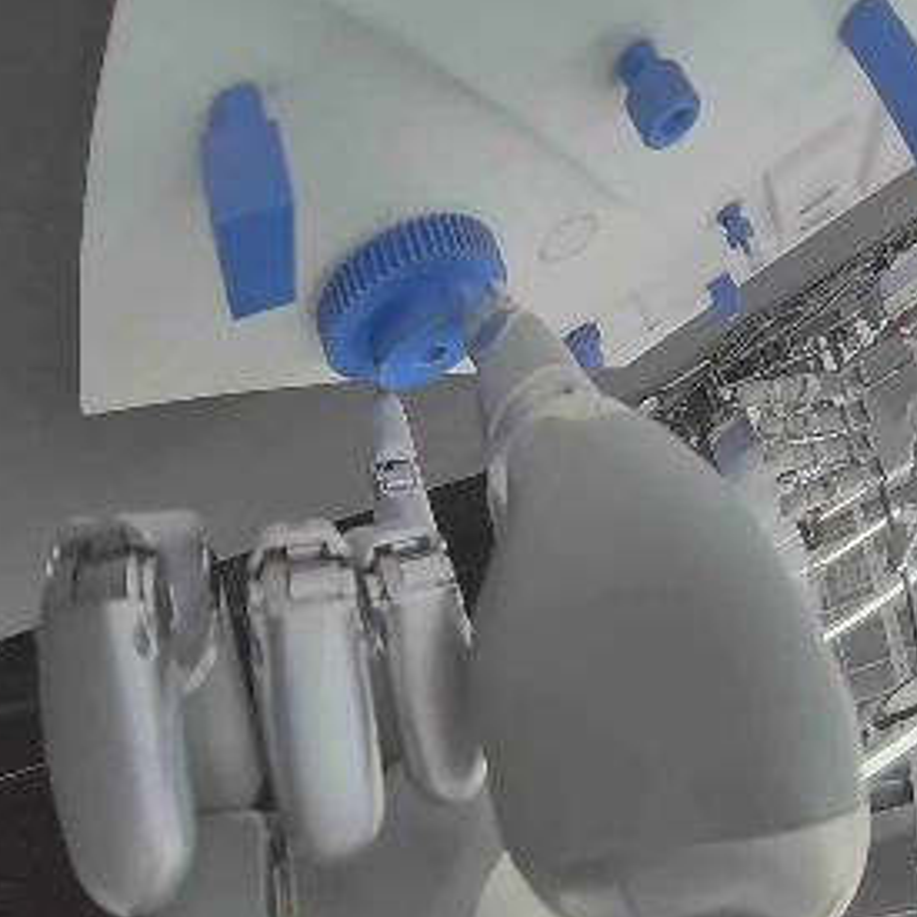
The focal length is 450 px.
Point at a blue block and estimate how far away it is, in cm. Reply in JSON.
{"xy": [241, 195], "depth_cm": 5.2}
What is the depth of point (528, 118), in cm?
7.9
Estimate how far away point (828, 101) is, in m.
0.135
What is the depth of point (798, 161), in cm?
16.5
